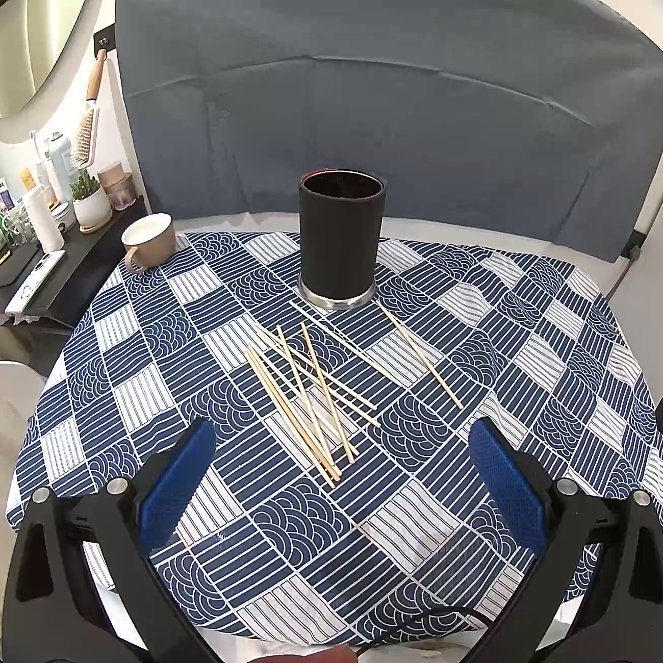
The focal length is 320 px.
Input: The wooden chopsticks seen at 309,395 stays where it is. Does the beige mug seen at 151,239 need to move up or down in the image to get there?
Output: down
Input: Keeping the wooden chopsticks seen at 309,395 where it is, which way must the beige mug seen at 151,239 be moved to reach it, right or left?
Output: right
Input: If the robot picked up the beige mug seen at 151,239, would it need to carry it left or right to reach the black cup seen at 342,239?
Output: right
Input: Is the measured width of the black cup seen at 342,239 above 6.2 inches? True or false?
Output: false
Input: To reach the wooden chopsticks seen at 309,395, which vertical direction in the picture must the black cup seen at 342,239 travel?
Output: down
